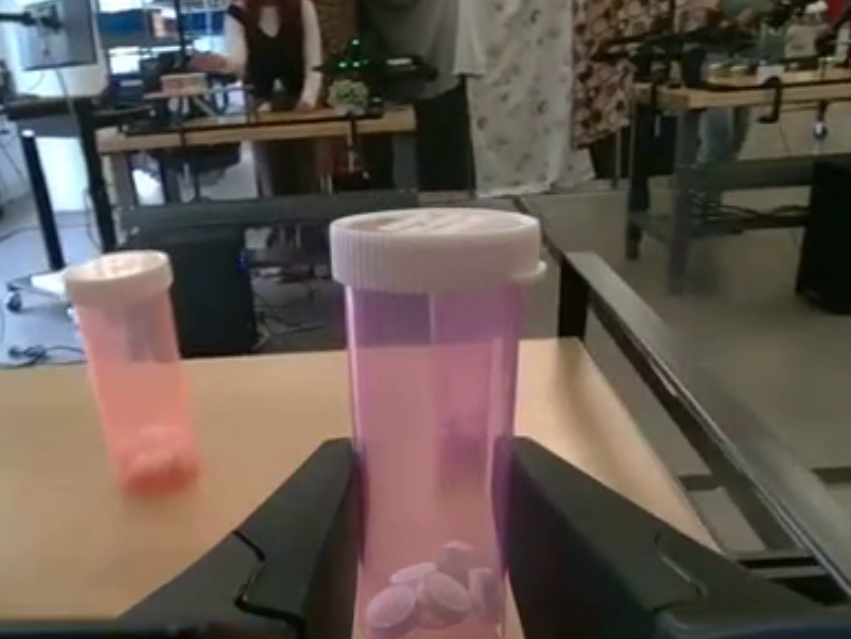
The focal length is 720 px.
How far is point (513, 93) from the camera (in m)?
4.874
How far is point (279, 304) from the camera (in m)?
3.342
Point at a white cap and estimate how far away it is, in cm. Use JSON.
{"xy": [438, 248], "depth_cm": 8.6}
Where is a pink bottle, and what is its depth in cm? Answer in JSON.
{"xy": [120, 286], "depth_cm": 16.9}
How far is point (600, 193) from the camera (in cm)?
491.6
